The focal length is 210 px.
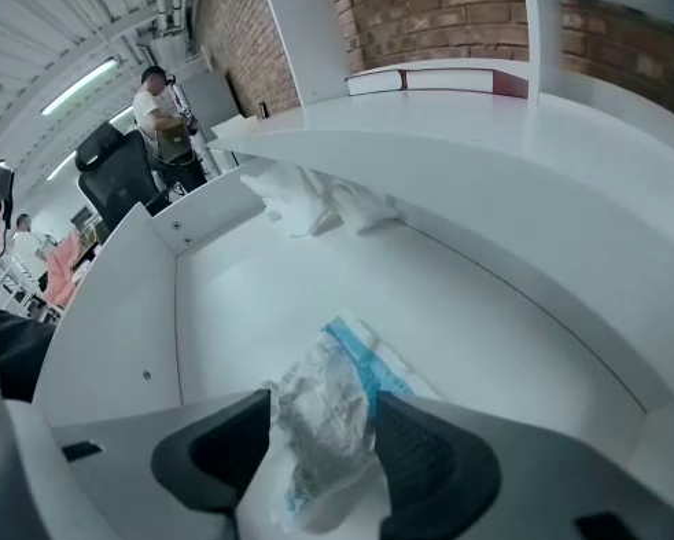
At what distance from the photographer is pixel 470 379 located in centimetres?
10.9

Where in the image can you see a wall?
[110,345]

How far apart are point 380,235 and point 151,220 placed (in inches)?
13.79

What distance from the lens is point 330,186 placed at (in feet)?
0.848

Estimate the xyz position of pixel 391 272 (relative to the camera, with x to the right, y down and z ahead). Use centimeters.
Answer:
(5.0, 0.2, 18.4)

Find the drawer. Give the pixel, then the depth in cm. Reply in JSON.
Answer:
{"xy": [235, 318], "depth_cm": 18.3}

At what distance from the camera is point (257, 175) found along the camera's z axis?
31.9 cm

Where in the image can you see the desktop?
[512,129]

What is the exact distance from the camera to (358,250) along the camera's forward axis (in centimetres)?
21.4

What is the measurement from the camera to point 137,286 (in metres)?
0.161

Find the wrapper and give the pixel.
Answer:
[320, 448]

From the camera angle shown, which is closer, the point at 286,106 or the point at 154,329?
the point at 154,329

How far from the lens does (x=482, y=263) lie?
16.7 centimetres

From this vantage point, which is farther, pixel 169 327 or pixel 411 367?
pixel 169 327

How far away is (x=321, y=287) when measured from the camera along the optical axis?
188 mm

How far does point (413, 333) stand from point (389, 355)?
0.027 metres

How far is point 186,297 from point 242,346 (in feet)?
0.433

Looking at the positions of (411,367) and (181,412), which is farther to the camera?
(411,367)

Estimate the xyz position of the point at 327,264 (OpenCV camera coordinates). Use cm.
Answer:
(-1.0, -0.6, 20.9)

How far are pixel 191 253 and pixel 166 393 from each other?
0.249 metres

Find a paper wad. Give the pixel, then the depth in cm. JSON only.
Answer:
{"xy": [320, 204], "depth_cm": 25.1}

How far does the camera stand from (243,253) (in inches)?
10.24
